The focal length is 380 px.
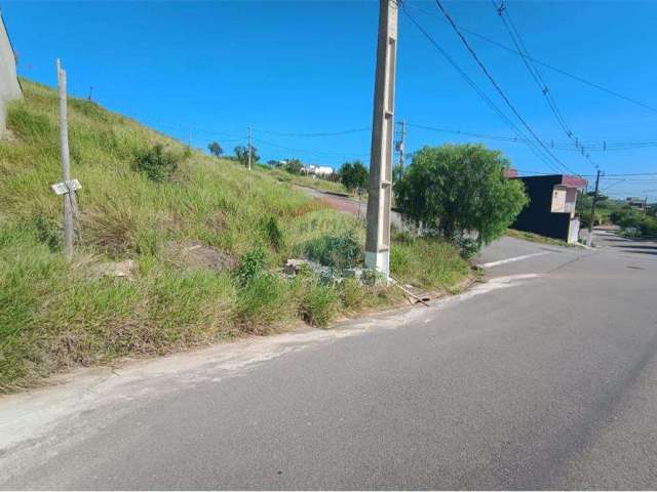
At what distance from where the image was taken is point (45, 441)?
2.55 meters

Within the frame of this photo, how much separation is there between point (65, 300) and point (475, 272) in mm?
11728

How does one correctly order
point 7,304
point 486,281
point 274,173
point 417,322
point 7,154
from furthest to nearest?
point 274,173
point 486,281
point 7,154
point 417,322
point 7,304

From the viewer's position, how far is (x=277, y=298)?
5.32m

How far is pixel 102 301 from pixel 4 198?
4.43 m

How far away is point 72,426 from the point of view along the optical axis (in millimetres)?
2727

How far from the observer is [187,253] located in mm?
6590

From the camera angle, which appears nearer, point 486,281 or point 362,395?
point 362,395

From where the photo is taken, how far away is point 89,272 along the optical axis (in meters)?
4.42

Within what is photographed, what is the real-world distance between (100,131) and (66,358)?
9.30 m

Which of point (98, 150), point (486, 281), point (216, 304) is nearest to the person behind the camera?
point (216, 304)

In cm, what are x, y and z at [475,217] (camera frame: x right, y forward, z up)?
(465, 1193, 89)

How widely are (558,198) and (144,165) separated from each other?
39.4 metres

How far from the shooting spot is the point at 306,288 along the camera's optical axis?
5969 millimetres

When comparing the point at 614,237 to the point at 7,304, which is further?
the point at 614,237

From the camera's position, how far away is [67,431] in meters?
2.68

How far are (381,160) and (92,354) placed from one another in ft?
19.8

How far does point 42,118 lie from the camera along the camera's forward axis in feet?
30.8

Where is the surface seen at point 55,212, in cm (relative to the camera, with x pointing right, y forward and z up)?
(-459, 636, 56)

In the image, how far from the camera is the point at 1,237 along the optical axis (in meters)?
4.79

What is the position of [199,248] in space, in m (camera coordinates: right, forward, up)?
(-2.40, 7.04, -0.05)

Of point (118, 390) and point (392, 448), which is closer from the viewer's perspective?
point (392, 448)

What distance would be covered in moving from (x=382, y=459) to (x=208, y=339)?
2652 millimetres
